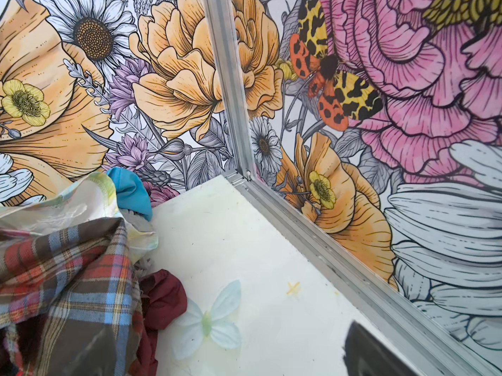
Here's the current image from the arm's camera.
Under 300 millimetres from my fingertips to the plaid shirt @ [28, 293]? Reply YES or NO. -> YES.
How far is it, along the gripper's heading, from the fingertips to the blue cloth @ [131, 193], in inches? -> 12.5 inches.
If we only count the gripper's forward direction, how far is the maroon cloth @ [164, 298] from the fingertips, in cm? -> 17.7 centimetres.
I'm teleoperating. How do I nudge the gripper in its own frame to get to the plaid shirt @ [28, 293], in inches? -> Left 5.8 inches, then down 1.9 inches, then forward 2.6 inches.
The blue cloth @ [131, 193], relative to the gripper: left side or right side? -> Left.
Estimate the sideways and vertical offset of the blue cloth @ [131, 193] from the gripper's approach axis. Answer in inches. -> Left 6.6 inches, then down 3.5 inches.
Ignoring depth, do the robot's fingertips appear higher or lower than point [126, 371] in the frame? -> Higher.
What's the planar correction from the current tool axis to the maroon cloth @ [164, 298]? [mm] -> Left 88 millimetres, then down 174 millimetres.
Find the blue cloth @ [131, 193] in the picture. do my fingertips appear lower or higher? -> Lower.
